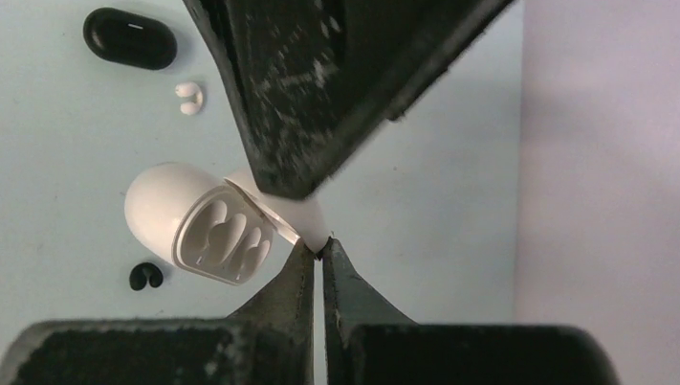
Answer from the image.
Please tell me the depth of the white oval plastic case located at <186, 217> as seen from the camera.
97 mm
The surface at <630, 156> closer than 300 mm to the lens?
no
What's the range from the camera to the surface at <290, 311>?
80 mm
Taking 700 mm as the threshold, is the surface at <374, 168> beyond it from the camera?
no
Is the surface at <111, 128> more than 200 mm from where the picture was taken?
yes
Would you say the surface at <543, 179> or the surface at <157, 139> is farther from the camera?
the surface at <543, 179>
